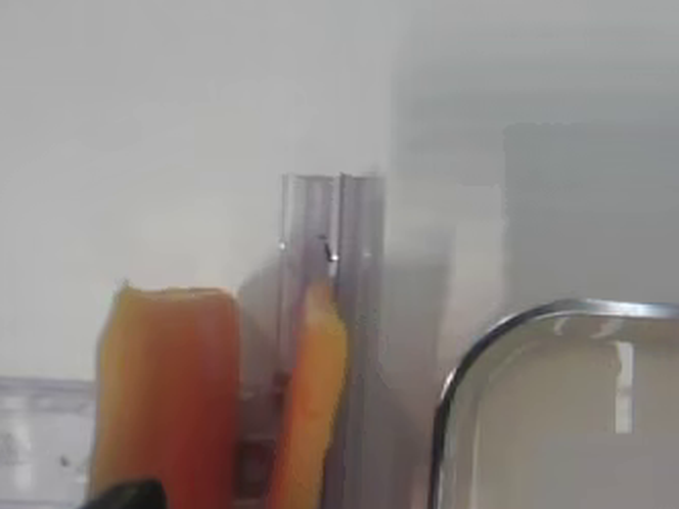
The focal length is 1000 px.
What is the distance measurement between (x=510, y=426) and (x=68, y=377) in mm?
100

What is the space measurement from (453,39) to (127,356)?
4.67 inches

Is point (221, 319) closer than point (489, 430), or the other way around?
point (221, 319)

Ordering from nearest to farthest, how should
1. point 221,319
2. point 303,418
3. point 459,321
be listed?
point 303,418, point 221,319, point 459,321

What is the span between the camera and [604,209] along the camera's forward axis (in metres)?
0.223

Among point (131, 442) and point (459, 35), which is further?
point (459, 35)

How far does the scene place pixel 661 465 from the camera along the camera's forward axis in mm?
227

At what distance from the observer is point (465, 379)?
8.42 inches

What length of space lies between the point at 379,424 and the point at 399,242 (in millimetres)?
42

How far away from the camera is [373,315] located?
8.95 inches

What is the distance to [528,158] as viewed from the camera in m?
0.223

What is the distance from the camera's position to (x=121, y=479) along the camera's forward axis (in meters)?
0.136

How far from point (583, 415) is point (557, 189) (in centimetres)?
5.3

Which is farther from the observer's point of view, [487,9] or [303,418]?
[487,9]

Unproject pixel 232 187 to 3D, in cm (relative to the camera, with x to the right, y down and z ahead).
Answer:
(-2.4, -1.5, 22.9)

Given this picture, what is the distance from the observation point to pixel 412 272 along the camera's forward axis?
22.7cm

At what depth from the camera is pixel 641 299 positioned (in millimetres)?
223

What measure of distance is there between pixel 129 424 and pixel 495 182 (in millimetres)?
114

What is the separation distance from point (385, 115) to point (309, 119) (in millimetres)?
17

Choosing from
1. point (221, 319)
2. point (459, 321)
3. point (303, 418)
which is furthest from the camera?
point (459, 321)

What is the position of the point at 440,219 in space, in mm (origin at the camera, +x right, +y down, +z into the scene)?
(23, -8, 226)

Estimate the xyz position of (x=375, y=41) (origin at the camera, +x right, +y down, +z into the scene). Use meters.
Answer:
(0.008, -0.047, 0.225)

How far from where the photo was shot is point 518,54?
222 millimetres
